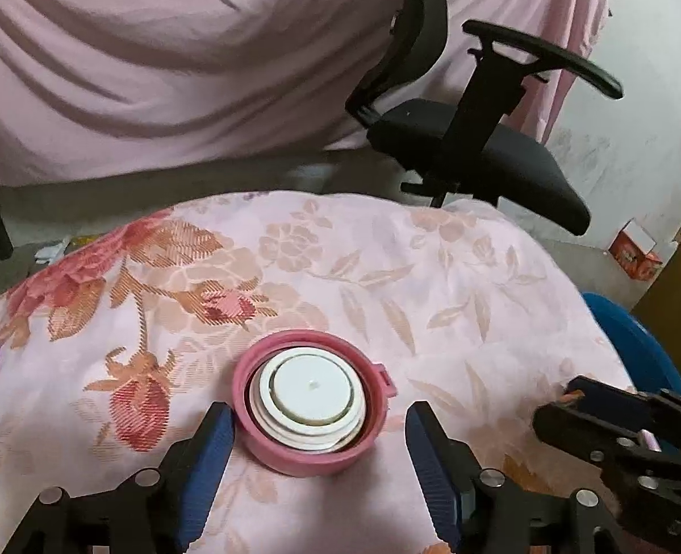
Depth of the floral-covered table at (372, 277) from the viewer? The camera is 18.7 centimeters from the floral-covered table at (372, 277).
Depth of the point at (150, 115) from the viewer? The camera is 69.9 centimeters from the point at (150, 115).
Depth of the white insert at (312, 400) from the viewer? The camera is 11.3 centimeters from the white insert at (312, 400).
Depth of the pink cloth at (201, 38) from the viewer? The camera is 62.8 centimeters from the pink cloth at (201, 38).
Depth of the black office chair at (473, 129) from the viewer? The camera is 43.6 centimeters from the black office chair at (473, 129).
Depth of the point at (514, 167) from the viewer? The camera is 48.3 centimeters from the point at (514, 167).
